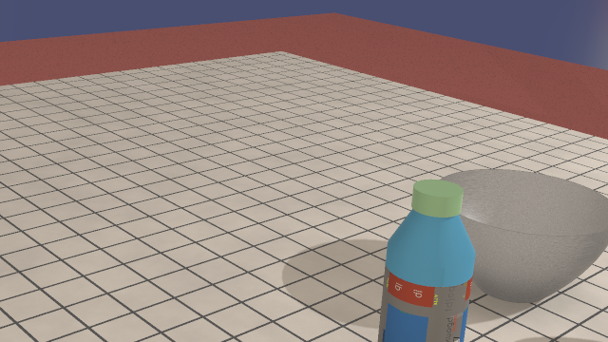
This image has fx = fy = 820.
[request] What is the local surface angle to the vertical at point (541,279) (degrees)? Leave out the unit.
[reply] 32
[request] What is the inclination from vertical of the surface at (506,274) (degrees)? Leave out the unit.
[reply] 31
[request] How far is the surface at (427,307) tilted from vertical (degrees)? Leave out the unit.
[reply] 0
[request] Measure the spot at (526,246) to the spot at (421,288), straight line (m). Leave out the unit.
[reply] 0.127
